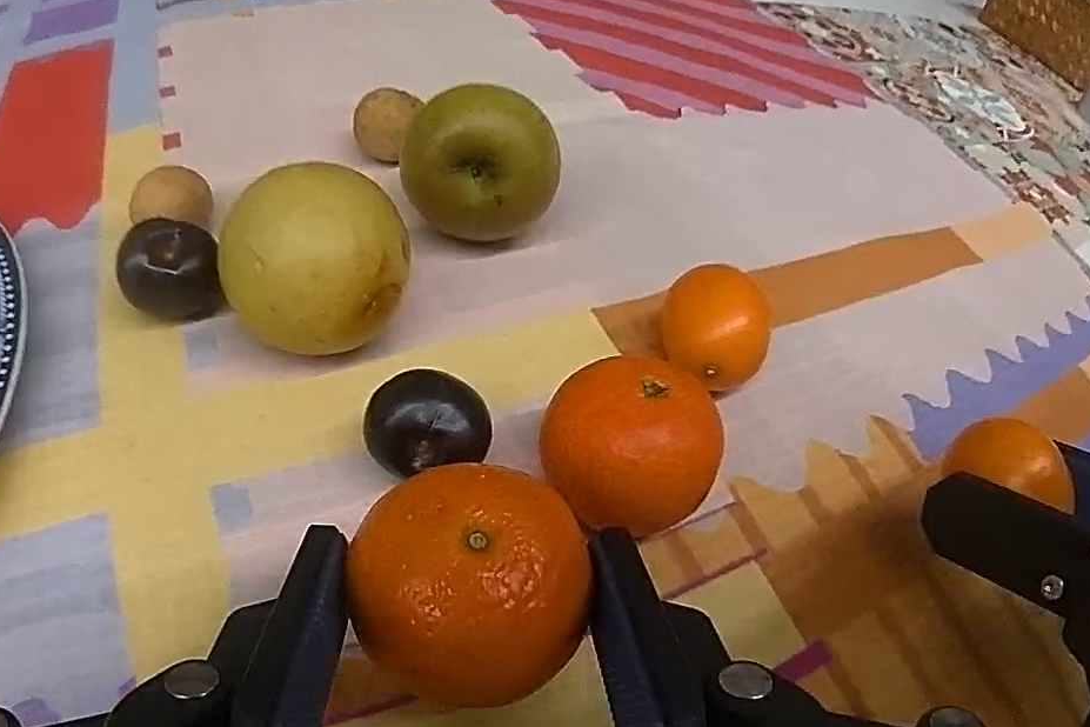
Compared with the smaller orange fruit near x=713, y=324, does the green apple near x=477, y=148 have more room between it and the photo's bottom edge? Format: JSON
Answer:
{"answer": "yes"}
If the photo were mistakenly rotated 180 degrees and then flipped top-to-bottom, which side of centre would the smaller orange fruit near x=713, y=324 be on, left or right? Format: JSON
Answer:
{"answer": "left"}
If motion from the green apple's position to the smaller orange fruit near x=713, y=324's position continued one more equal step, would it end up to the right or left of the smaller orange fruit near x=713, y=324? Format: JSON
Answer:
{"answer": "right"}
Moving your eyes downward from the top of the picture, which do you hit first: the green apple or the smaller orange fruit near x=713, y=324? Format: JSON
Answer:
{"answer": "the green apple"}
